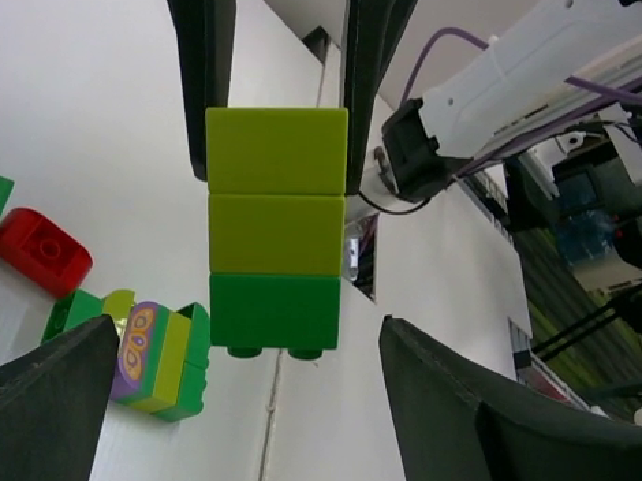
**Question:** In the camera image, is it false that the green brick at [262, 150] isn't on the red lego at [29, 242]'s right?
**Answer:** yes

**Question:** Which horizontal direction in the image must a gripper holding the green brick at [262, 150] go to deliver it to the red lego at [29, 242], left or right?
**Answer:** left

**Question:** If you set aside whichever of the green lego at [287, 235] and the red lego at [29, 242] is farther from the camera, is the green lego at [287, 235] what remains?
**Answer:** yes

